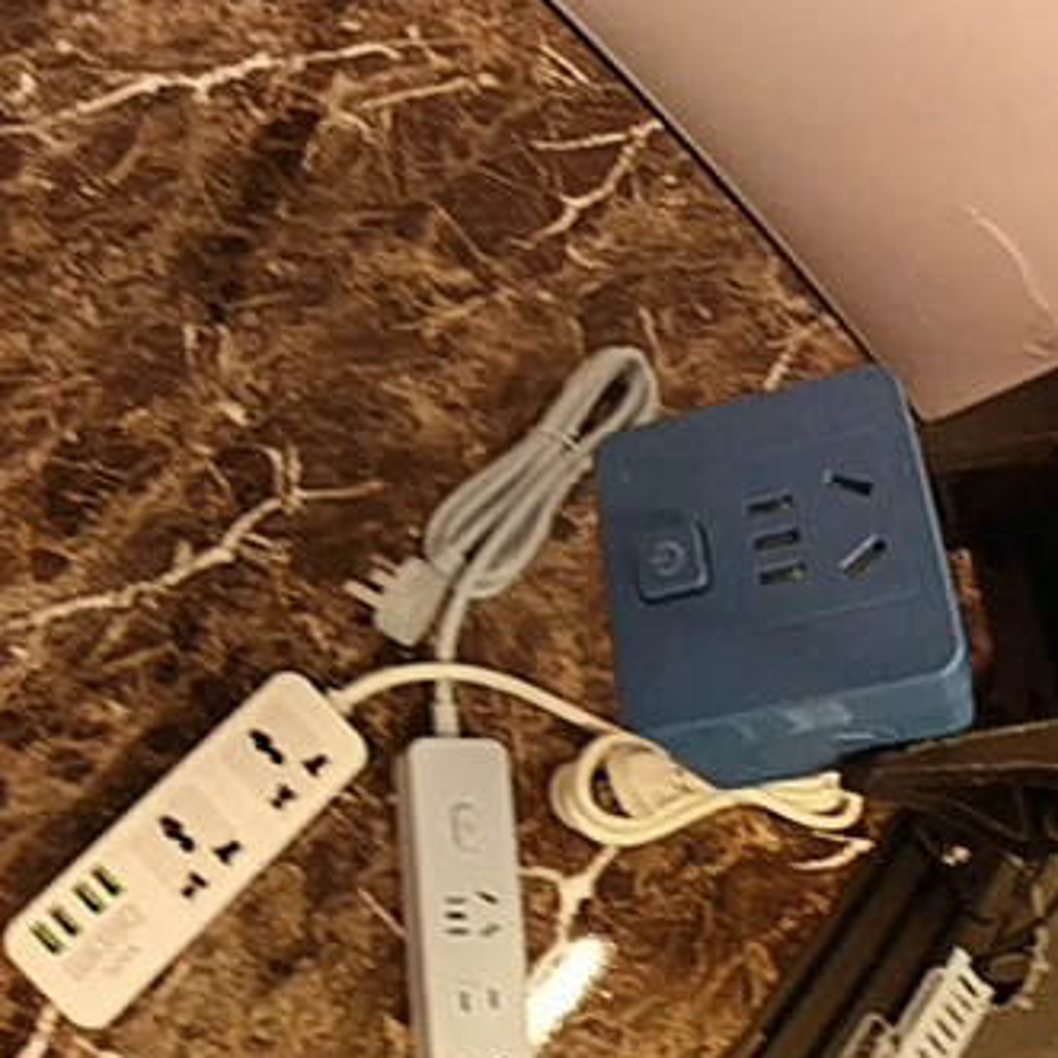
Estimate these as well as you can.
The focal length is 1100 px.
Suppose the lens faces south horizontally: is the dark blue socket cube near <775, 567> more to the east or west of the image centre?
West.

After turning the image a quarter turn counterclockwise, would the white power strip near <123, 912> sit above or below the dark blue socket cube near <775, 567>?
Below.

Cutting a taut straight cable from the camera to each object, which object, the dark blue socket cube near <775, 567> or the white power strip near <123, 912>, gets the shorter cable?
The dark blue socket cube.

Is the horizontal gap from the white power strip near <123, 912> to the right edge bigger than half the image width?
Yes.

